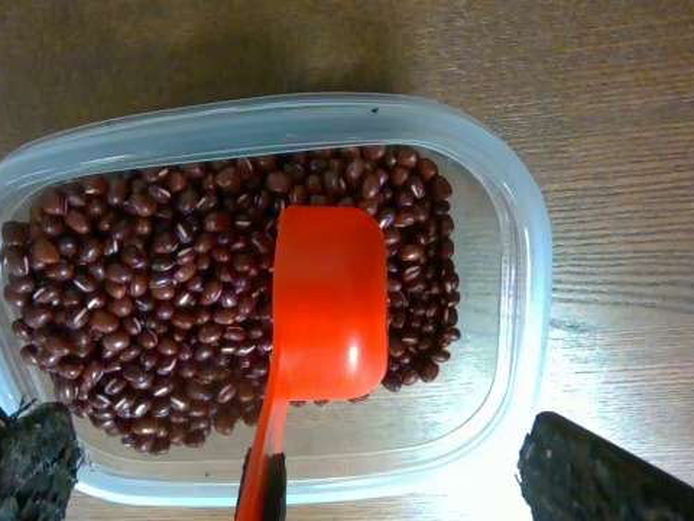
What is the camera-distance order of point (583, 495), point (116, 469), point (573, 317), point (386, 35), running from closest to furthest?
point (583, 495) < point (116, 469) < point (386, 35) < point (573, 317)

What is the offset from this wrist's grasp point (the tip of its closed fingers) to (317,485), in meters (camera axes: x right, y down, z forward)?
(-0.001, 0.036, 0.053)

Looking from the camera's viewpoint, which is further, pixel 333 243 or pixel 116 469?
pixel 116 469

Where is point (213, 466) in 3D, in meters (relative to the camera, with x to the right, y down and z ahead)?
(-0.045, 0.069, 0.153)

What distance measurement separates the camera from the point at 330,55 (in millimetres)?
171

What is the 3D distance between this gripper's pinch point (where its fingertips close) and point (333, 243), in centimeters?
5.0

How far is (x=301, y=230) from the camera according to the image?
126 millimetres

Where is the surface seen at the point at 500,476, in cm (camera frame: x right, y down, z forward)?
(7.8, 11.0, 24.6)

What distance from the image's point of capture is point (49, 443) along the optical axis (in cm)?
8.1

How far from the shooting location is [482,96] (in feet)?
0.586

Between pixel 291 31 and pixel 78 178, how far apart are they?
3.62 inches

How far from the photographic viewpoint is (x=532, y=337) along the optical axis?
0.428ft

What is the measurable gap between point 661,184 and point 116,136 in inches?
7.78

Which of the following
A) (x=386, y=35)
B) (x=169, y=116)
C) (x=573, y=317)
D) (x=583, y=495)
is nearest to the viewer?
(x=583, y=495)

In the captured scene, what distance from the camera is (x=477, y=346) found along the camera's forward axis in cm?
21.6

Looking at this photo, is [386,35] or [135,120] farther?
[386,35]

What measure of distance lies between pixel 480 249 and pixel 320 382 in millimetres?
101

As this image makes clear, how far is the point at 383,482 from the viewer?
0.147m

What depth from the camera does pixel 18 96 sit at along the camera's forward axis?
0.558 feet

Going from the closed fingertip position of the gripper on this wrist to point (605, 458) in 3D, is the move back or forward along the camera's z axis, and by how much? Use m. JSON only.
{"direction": "back", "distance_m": 0.019}

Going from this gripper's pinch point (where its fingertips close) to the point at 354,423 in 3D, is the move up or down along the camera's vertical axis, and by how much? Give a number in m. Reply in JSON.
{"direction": "down", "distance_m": 0.045}

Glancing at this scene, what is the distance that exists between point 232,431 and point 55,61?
0.152 m

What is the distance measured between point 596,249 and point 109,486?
204 millimetres

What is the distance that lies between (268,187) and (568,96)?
0.390 feet

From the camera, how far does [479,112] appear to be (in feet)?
0.593

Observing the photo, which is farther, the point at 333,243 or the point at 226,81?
the point at 226,81

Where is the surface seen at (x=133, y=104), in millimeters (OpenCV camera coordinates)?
(-82, -60, 173)
